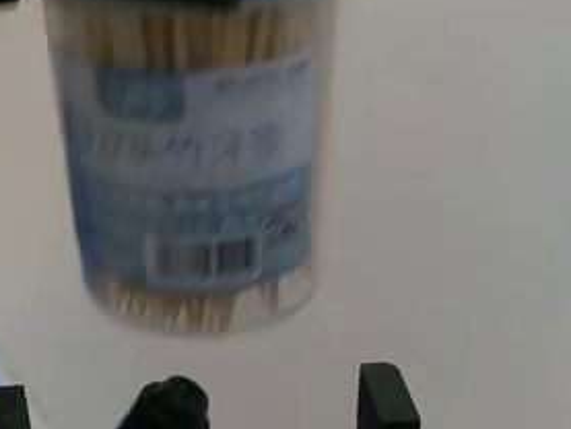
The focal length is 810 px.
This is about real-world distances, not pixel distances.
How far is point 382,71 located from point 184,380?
223mm

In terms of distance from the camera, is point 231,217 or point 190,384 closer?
point 231,217

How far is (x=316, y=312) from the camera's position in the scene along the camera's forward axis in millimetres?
502

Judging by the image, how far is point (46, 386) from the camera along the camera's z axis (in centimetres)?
59.7

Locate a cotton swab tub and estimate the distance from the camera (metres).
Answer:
[192,155], 0.139 metres

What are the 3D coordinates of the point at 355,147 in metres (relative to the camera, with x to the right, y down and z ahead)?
(0.041, -0.041, 0.500)

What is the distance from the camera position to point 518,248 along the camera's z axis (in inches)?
17.72

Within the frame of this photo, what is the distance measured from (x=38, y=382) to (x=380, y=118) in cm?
32.0

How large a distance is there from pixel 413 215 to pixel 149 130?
1.162ft

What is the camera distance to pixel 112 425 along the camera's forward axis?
0.56 meters

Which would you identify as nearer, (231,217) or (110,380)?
(231,217)

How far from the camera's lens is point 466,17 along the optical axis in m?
0.47

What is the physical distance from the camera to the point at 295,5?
0.13 metres

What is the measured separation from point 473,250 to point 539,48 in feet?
0.38

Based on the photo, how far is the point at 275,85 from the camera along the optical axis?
138 mm

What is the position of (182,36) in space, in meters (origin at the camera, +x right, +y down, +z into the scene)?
(-0.017, -0.029, 0.128)

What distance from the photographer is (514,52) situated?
46.0 centimetres

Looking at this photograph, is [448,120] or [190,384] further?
[448,120]
